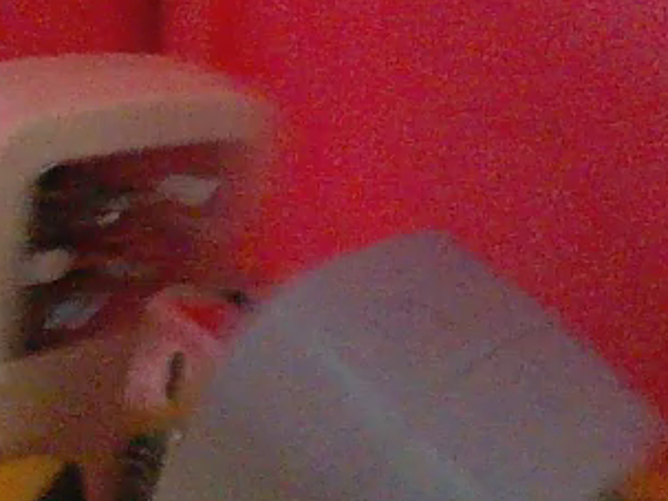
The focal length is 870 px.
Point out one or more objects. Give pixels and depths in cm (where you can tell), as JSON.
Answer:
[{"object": "pale blue-green box", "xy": [386, 457], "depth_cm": 7.2}, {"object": "white framed label", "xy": [78, 237]}]

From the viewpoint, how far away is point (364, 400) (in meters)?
0.073

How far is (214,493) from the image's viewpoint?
0.081m

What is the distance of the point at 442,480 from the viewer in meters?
0.070

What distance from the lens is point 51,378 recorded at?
10.1 cm

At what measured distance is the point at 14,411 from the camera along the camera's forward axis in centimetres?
10.0

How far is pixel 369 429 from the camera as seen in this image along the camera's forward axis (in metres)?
0.073

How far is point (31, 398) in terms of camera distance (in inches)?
3.95

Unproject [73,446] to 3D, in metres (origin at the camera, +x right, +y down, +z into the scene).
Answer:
(-0.031, 0.023, 0.106)

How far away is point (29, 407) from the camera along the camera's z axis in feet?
0.330
